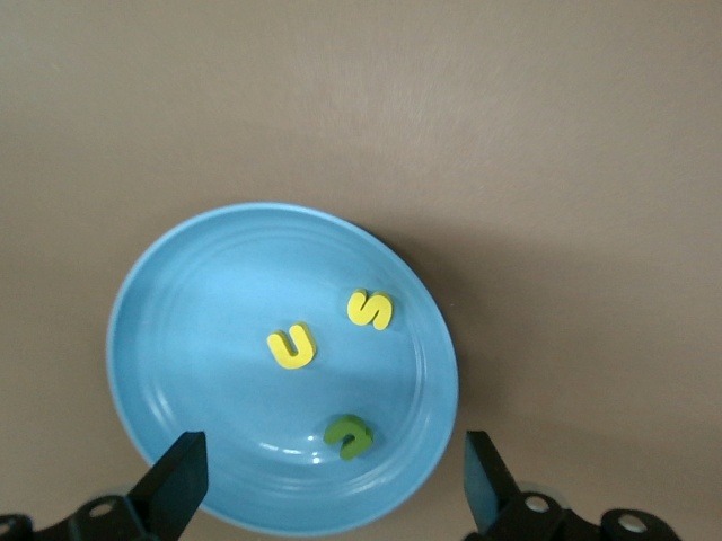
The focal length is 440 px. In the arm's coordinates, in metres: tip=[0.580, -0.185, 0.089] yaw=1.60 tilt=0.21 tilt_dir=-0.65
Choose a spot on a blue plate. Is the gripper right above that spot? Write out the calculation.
Blue plate: pixel (202, 317)
Going straight down, the gripper lands at: (365, 348)
Gap right in the picture ≈ -0.095 m
Gap up in the picture ≈ 0.017 m
Picture right, in the arm's axes = (cos(yaw), sin(yaw)) = (cos(1.60), sin(1.60)) = (-0.029, 1.000)
Picture up, in the arm's axes = (-sin(yaw), cos(yaw)) = (-1.000, -0.029)
Move = gap right × picture right + gap up × picture up = -0.095 × (-0.029, 1.000) + 0.017 × (-1.000, -0.029) = (-0.014, -0.095) m
Target = tip + move = (0.580, -0.185) + (-0.014, -0.095) = (0.566, -0.280) m
Length of the move = √((-0.014)² + (-0.095)²) = 0.096 m
Lined up (within 0.02 m)? 0.096 ≥ 0.02, so no
